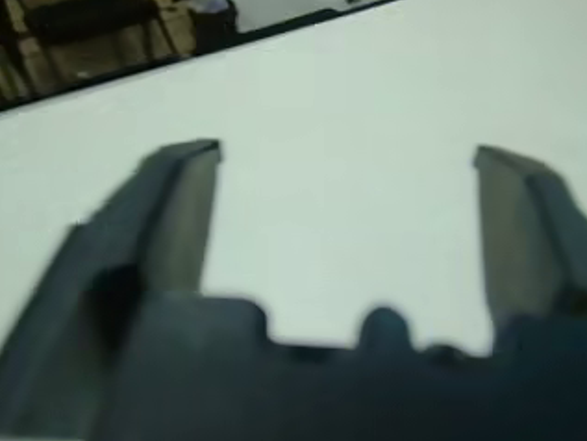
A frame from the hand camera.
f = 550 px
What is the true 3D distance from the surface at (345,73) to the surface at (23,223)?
Approximately 32.3cm.
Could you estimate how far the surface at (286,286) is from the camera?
Approximately 31.4cm.
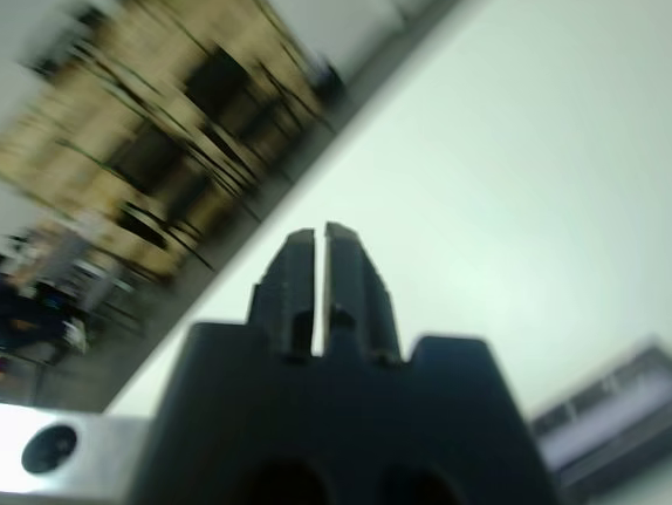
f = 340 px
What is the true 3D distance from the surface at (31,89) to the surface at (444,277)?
Approximately 367.9cm.
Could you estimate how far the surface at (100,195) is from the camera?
Approximately 292.3cm.
